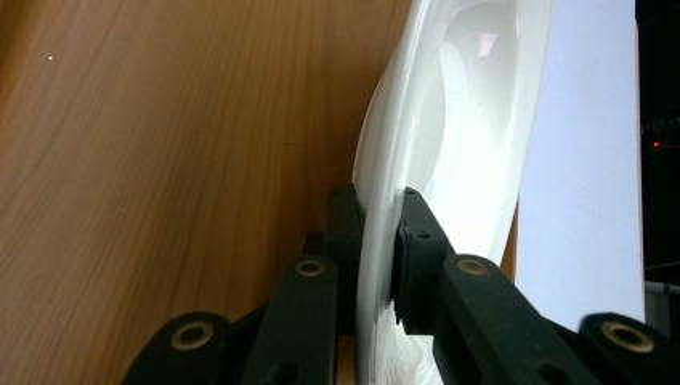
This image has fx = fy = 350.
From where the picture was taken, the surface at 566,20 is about 355 mm away.
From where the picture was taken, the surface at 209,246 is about 130 mm away.
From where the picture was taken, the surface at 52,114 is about 107 mm away.
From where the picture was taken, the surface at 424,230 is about 80 mm away.
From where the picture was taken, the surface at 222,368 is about 52 mm away.
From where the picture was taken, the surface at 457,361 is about 65 mm away.
